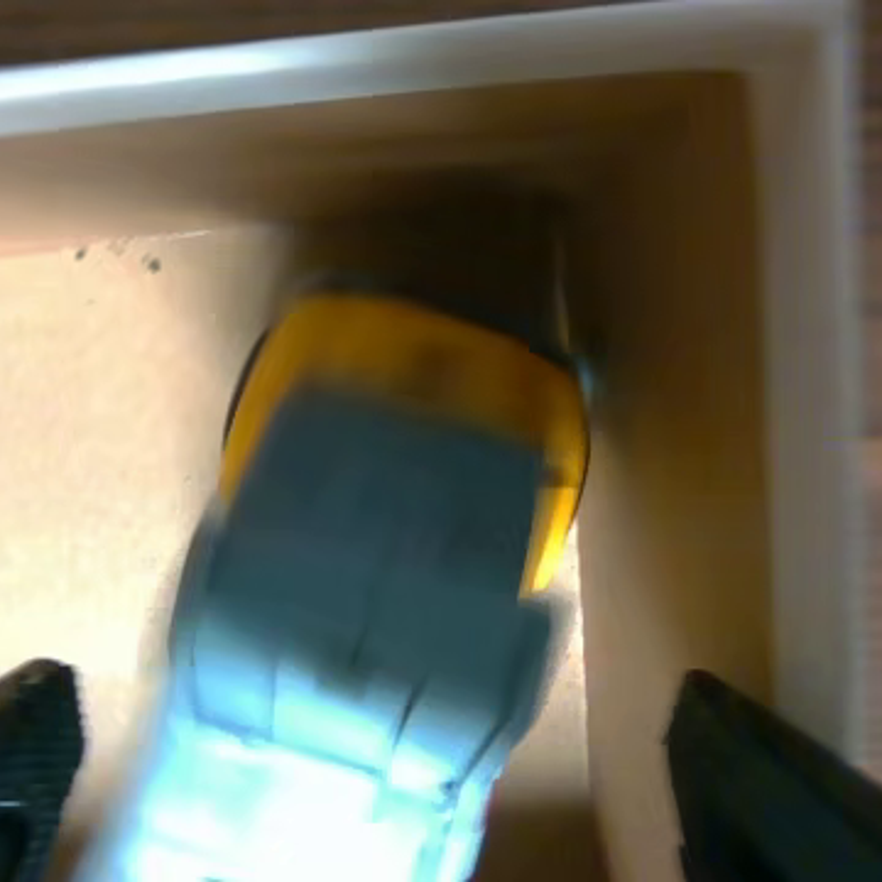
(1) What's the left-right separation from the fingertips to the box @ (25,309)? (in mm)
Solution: Left: 75 mm
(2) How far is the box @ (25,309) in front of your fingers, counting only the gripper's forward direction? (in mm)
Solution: 96 mm
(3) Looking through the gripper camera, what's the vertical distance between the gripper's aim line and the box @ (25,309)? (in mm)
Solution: Up: 25 mm
